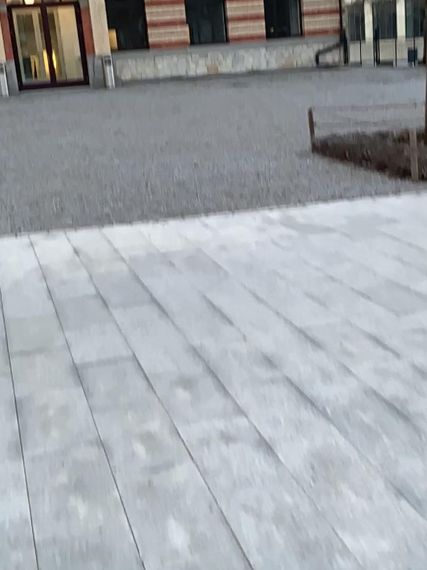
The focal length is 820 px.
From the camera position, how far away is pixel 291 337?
4.36 metres

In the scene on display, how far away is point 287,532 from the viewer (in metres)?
2.66

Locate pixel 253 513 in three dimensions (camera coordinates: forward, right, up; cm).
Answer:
(278, 13, -75)

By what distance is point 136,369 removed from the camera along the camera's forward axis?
13.3 ft

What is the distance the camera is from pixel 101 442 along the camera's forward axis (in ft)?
10.9

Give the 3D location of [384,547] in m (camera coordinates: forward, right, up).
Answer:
(2.54, 0.52, -0.80)

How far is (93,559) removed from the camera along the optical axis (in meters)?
2.59

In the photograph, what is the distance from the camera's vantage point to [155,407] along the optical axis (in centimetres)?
362

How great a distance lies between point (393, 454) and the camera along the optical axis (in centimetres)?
310

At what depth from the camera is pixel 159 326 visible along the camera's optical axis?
4.64 m

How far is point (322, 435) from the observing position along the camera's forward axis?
3.29 meters
